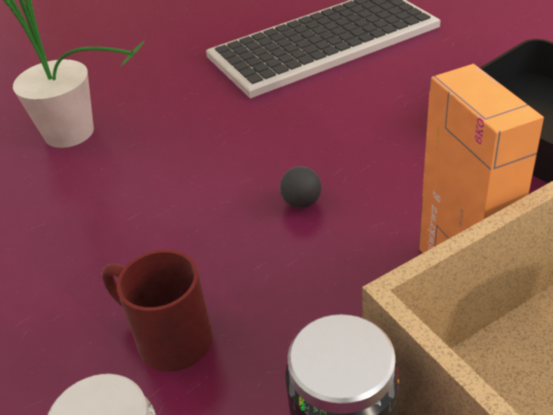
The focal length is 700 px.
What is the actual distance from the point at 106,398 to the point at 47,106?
0.45m

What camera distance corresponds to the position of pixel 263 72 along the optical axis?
0.90 meters

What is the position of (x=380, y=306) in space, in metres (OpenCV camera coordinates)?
(0.069, 0.065, 0.464)

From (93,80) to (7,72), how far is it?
13.8 cm

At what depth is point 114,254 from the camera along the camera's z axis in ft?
2.28

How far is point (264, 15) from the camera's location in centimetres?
105.3

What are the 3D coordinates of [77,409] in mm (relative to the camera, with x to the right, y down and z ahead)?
(-124, 126, 437)

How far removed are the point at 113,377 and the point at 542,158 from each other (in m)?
0.48

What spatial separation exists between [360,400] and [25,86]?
585 mm

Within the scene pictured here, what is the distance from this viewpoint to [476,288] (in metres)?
0.54

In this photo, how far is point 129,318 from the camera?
1.816ft

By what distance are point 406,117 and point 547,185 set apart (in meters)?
0.31

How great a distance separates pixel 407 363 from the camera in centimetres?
46.5

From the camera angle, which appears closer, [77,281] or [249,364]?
[249,364]

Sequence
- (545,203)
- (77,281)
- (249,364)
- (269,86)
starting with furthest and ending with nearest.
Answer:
(269,86)
(77,281)
(249,364)
(545,203)

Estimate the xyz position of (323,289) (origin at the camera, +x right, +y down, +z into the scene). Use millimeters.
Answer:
(43, 75, 637)

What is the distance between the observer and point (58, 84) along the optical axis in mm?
800

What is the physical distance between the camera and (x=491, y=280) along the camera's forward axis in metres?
0.55

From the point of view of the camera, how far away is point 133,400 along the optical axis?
43.8 centimetres

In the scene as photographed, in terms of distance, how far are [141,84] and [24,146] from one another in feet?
0.58

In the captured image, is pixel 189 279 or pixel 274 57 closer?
pixel 189 279

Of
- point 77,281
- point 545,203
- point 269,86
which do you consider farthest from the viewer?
point 269,86
